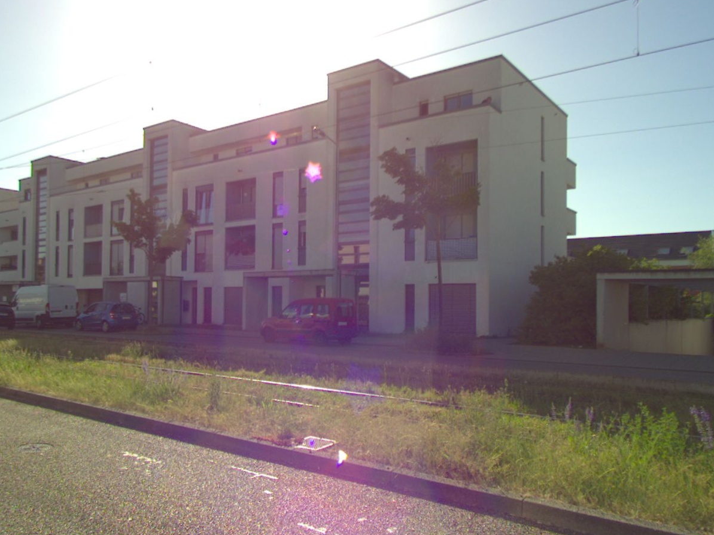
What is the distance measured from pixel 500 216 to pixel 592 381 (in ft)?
53.5

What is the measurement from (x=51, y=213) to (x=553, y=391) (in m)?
46.1

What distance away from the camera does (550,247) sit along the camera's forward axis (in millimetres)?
33700

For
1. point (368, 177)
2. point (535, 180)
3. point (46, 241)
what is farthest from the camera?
point (46, 241)

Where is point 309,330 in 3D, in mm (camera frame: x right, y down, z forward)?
(-1753, 2238, 21761)

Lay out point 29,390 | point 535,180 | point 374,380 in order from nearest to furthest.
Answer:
point 29,390
point 374,380
point 535,180

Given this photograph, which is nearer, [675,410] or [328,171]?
[675,410]

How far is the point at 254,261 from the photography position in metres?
33.8

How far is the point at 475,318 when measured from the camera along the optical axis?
87.3 ft

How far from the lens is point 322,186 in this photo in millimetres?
31426

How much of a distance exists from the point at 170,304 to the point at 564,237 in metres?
23.2

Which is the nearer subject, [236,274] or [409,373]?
[409,373]

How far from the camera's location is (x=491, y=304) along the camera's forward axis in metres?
26.4

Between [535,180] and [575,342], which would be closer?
[575,342]

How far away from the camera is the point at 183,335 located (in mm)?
28171

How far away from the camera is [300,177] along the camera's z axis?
106ft

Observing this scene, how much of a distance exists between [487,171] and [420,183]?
8.36 meters

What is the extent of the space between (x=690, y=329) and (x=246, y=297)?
74.6 ft

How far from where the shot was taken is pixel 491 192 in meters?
26.7

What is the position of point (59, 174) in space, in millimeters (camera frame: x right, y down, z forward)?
(-24742, -7536, 47514)

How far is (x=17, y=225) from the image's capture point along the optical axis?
52200 mm

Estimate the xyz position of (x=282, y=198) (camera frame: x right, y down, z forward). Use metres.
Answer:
(-4.15, -3.73, 32.91)

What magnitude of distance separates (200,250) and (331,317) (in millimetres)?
17772
